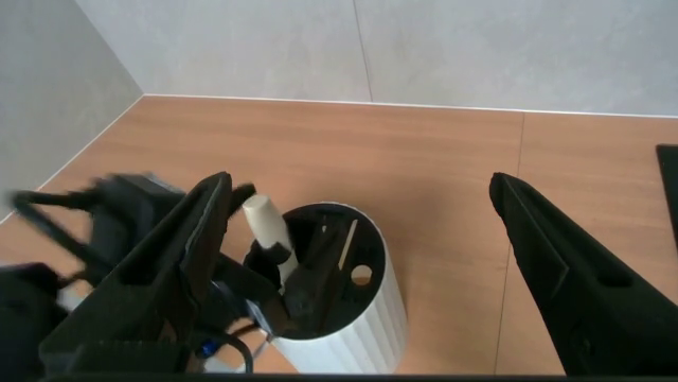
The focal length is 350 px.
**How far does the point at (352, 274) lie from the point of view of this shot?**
33.7 centimetres

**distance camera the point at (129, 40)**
91.4 centimetres

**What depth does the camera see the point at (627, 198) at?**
54.0 centimetres

